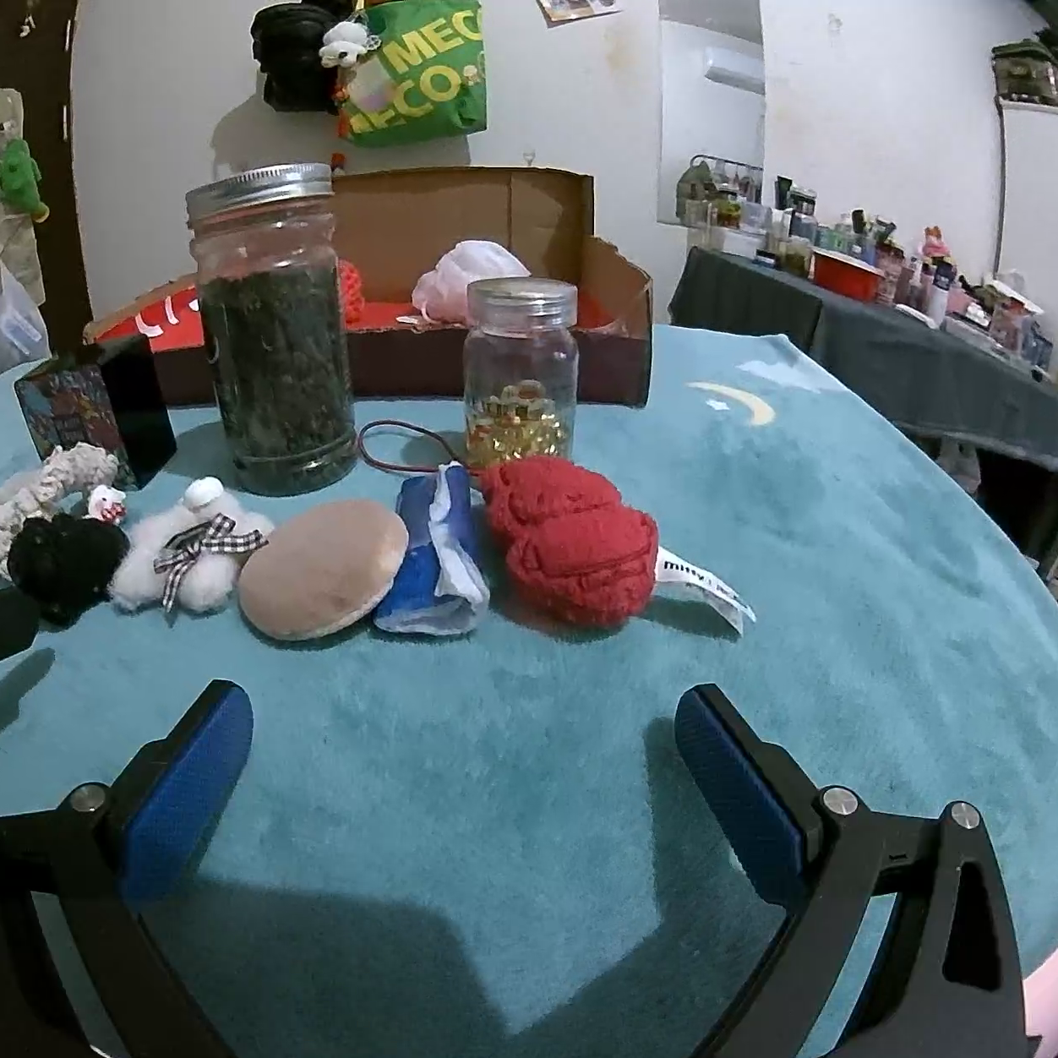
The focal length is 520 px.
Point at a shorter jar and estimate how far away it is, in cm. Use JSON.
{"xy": [518, 345], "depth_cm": 16.9}
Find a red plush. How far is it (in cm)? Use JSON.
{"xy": [580, 551], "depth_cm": 13.5}
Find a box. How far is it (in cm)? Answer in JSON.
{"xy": [100, 395], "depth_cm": 18.2}
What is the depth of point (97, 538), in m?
0.15
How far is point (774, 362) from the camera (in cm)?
37.4
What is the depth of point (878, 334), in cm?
57.3
